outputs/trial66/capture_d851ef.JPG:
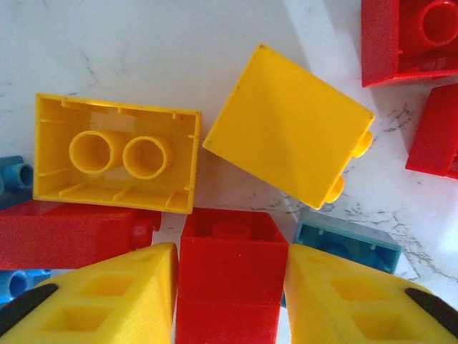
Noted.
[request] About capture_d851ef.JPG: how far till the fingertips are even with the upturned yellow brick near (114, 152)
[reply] 0.007 m
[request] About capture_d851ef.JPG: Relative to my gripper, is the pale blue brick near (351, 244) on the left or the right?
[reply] Right
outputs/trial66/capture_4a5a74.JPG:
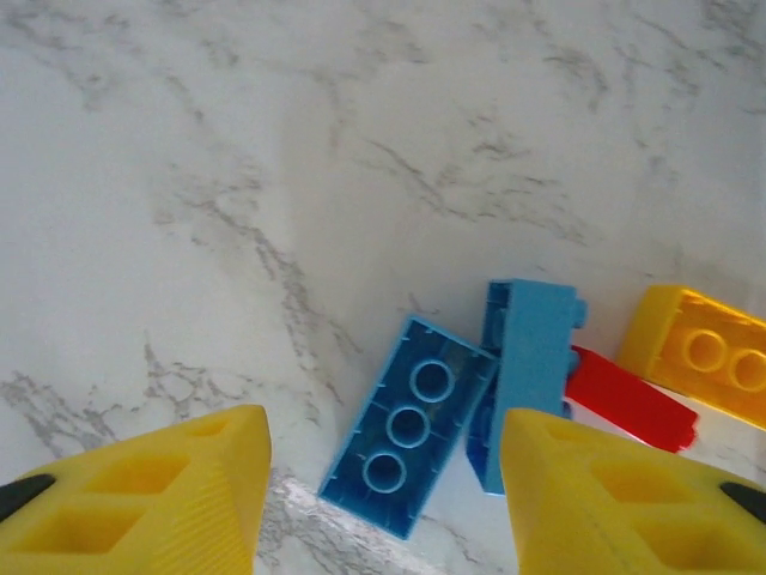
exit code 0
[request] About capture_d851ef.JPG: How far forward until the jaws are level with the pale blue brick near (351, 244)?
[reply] 0.006 m
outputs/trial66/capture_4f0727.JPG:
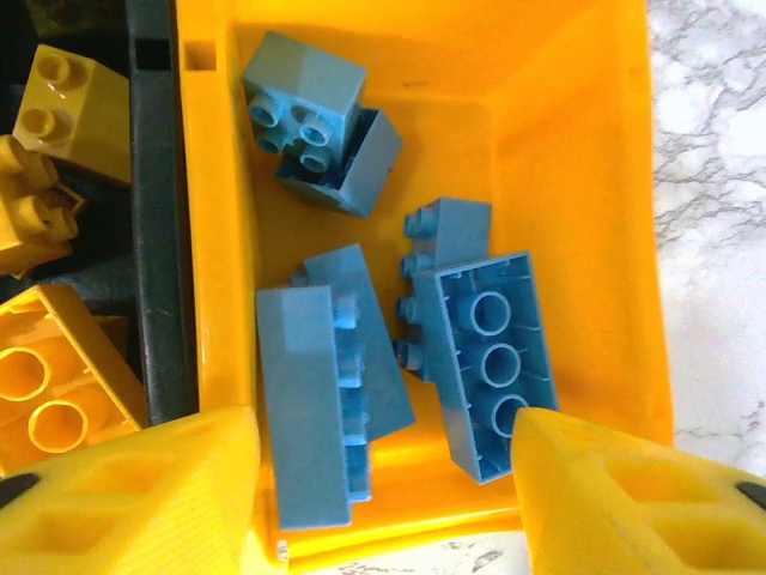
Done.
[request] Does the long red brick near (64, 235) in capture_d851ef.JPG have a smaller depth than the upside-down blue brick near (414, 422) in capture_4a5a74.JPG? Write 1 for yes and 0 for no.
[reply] 1
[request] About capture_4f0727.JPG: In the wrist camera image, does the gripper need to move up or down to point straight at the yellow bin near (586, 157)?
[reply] Up
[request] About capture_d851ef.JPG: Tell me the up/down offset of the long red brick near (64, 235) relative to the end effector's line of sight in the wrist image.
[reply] Up 0.018 m
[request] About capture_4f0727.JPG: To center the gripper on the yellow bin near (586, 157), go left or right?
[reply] Right
